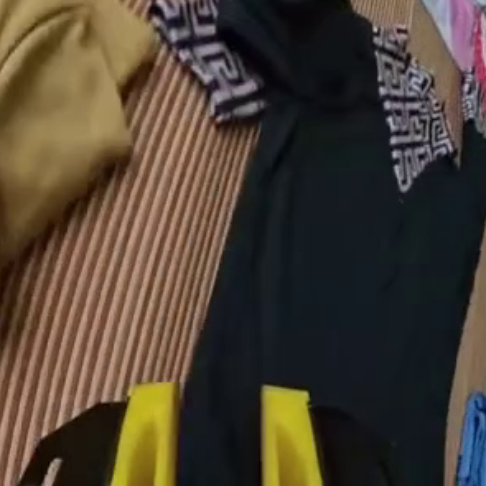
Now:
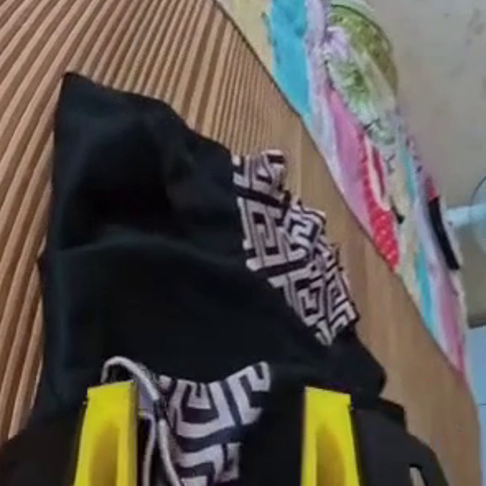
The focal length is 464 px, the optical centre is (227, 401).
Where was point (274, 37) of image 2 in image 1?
out of view
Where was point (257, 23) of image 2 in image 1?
out of view
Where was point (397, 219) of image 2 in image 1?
out of view
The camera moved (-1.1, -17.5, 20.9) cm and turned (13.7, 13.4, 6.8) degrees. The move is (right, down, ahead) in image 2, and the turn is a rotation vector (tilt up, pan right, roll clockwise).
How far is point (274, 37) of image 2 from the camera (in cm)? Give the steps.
Match in image 1: out of view, so can't triangulate
Estimated depth ~ 52.7 cm
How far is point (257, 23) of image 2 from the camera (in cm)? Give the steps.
Match in image 1: out of view, so can't triangulate
Estimated depth ~ 47.5 cm
